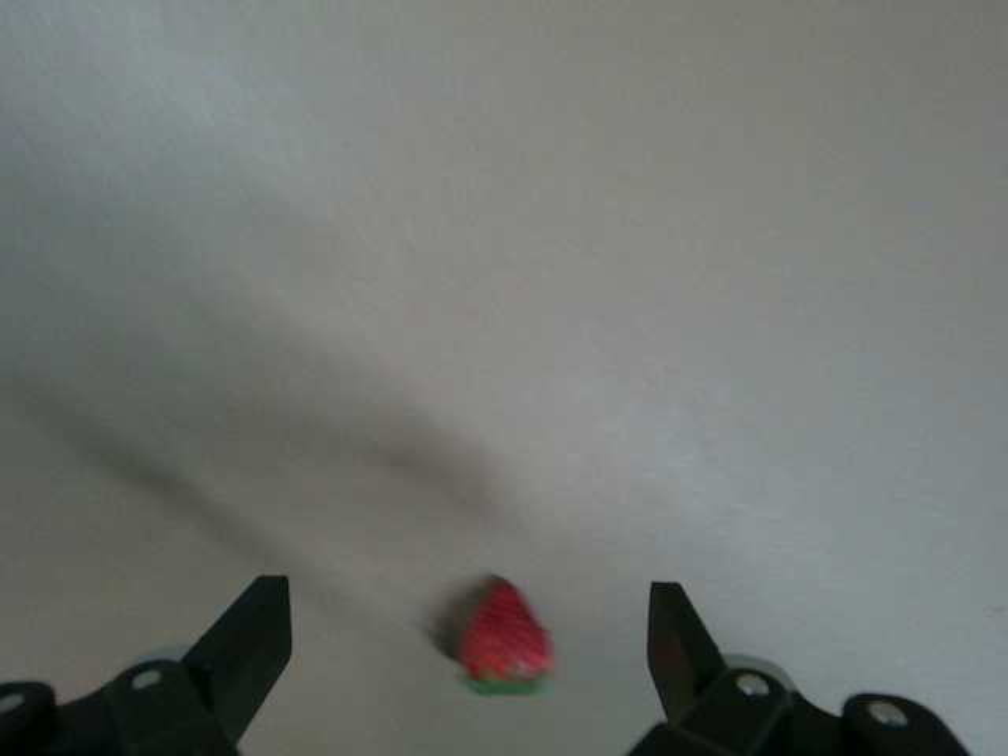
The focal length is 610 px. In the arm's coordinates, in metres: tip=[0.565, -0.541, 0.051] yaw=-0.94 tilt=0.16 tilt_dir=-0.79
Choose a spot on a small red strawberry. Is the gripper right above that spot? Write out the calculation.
Small red strawberry: at (506, 654)
Spot straight below the gripper: (455, 549)
Gap right in the image ≈ 0.014 m
Gap up in the image ≈ -0.026 m
Image right, in the arm's axes = (cos(yaw), sin(yaw)) = (cos(-0.94), sin(-0.94)) = (0.590, -0.808)
Image up, in the arm's axes = (-sin(yaw), cos(yaw)) = (0.808, 0.590)
Move = gap right * image right + gap up * image up = 0.014 * (0.590, -0.808) + (-0.026) * (0.808, 0.590) = (-0.013, -0.027) m
Target = tip + move = (0.565, -0.541) + (-0.013, -0.027) = (0.552, -0.568) m
Distance to move = sqrt((-0.013)^2 + (-0.027)^2) = 0.030 m
Lined up (within 0.02 m)? 0.030 >= 0.02, so no
